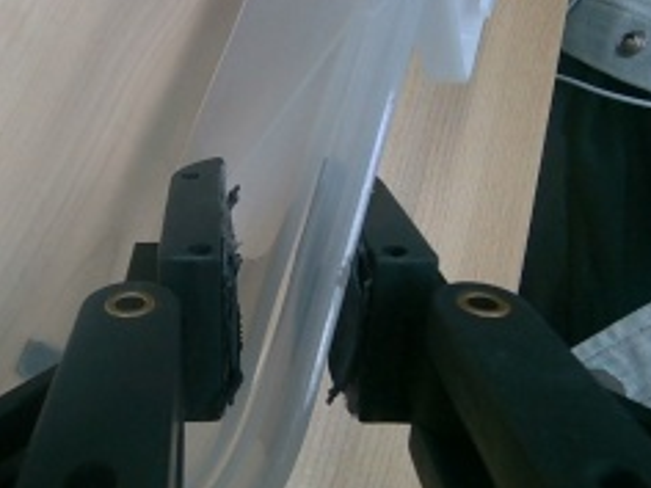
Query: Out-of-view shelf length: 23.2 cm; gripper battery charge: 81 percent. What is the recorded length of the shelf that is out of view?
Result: 23.2 cm
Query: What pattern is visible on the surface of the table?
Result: A light wood grain
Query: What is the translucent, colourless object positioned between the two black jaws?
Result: It appears to be the wall of a clear plastic container.
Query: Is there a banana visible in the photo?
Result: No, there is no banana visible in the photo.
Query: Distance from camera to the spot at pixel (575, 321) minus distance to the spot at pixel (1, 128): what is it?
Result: 6.5 cm
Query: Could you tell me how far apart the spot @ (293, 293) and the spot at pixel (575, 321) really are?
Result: 16.2 cm
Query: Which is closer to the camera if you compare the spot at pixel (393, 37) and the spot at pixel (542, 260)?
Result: The spot at pixel (393, 37)
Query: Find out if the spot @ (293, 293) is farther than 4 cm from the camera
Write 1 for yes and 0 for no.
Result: 1
